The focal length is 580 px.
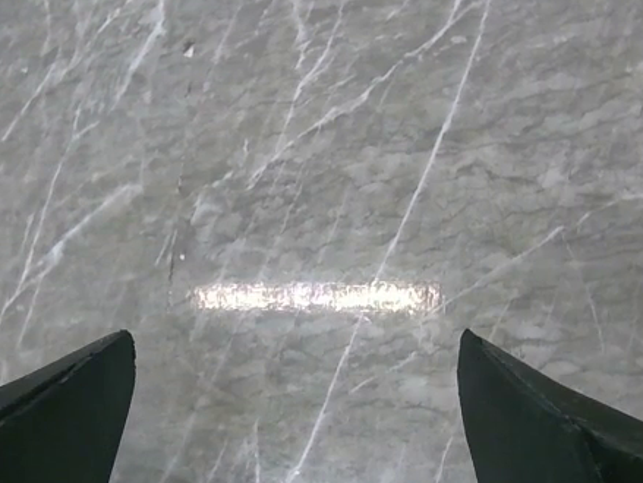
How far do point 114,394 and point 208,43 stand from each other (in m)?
0.358

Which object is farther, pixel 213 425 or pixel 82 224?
pixel 82 224

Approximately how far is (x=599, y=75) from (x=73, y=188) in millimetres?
381

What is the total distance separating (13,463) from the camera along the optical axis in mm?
89

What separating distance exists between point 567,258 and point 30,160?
0.425 metres

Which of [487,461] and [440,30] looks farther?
[440,30]

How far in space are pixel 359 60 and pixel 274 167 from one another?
0.293 ft

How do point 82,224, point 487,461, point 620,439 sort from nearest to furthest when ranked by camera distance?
point 620,439 → point 487,461 → point 82,224

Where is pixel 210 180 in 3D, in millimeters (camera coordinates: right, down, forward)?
(-79, -43, 411)

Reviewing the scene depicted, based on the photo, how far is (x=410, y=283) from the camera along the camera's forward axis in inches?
13.40

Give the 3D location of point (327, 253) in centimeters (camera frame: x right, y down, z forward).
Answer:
(0.4, 0.8, 36.5)

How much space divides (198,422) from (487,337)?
0.193 metres

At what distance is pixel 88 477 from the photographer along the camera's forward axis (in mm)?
118

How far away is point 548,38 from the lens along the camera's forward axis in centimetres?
34.2

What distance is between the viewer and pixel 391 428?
325mm

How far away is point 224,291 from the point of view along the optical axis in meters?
0.386

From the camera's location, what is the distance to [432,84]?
0.364 metres

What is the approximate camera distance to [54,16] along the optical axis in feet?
1.685

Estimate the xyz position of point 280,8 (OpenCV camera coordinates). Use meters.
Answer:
(-0.029, -0.166, 0.421)

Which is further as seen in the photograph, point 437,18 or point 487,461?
point 437,18

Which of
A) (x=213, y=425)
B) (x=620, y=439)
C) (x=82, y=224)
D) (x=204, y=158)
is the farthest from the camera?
(x=82, y=224)

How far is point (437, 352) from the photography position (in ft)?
1.067

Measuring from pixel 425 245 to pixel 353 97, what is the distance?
4.39 inches
